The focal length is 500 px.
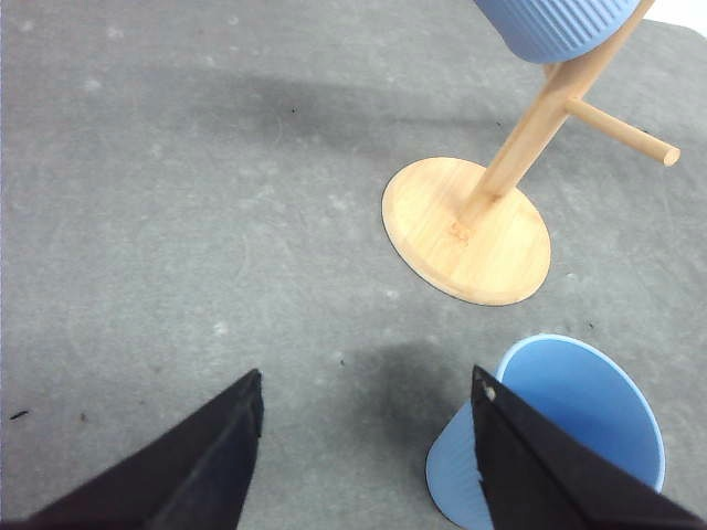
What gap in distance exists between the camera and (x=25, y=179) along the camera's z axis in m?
0.34

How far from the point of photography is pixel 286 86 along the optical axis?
47.5cm

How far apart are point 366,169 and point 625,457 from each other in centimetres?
29.5

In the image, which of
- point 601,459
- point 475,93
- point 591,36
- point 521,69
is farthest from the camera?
point 521,69

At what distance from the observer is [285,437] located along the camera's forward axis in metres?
0.29

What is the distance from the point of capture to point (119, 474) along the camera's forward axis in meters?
0.08

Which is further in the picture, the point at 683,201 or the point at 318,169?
the point at 683,201

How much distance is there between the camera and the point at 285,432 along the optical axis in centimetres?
29.2

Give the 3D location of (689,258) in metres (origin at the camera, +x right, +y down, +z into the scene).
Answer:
(0.326, -0.005, 0.511)

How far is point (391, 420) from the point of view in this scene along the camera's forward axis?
0.32 metres

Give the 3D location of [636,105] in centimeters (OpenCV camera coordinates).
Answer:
(35.9, -21.2, 67.4)

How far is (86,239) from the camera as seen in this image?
325mm

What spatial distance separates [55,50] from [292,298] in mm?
292

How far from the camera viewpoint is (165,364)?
11.57 inches

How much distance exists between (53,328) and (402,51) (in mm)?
456

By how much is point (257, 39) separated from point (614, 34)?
13.73 inches

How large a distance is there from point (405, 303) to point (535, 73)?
423 mm

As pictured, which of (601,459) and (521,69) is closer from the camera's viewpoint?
(601,459)

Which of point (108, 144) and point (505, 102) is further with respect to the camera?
point (505, 102)

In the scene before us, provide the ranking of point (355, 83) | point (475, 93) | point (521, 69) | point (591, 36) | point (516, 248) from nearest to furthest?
point (591, 36) → point (516, 248) → point (355, 83) → point (475, 93) → point (521, 69)

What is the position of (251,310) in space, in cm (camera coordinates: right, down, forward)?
(-7.7, 3.1, 33.1)

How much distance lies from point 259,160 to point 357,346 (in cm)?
17.7

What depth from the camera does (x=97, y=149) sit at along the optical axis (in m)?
0.37
